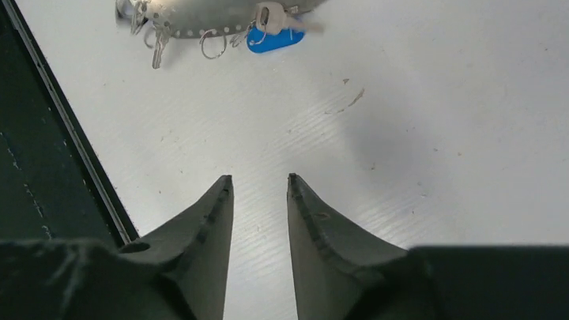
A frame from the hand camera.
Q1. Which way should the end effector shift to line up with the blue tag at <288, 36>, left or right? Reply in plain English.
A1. Right!

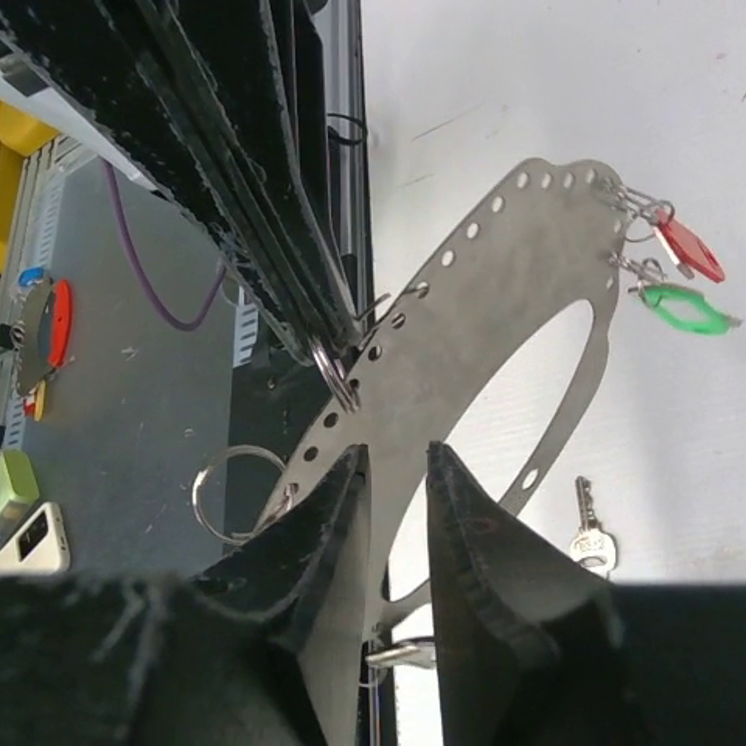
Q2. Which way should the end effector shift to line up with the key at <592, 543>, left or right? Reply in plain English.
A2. Right!

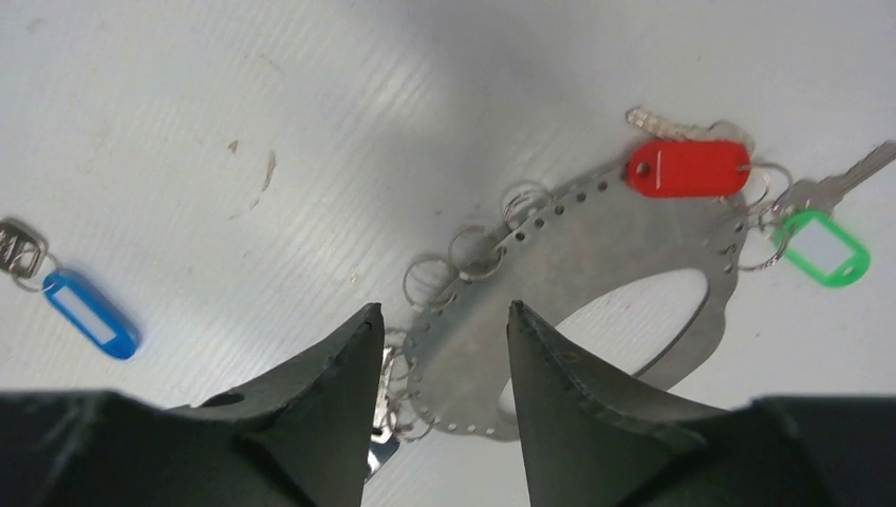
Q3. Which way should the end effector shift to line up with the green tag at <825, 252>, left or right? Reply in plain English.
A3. Right!

